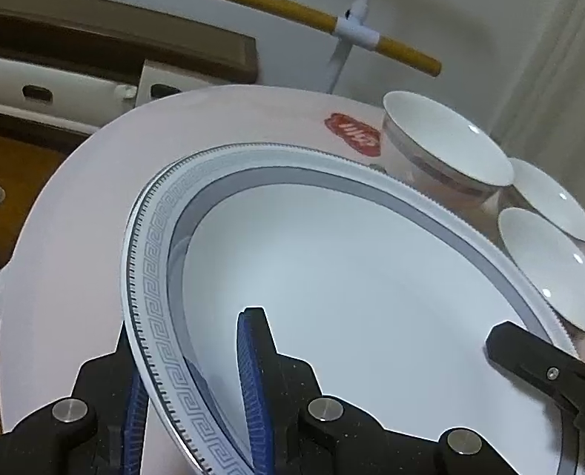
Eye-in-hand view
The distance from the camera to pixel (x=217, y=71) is 4 feet.
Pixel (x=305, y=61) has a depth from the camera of 5 feet.
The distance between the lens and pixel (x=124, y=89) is 4 feet.
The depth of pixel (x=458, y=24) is 5 feet.
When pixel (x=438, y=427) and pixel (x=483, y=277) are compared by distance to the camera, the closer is pixel (x=438, y=427).
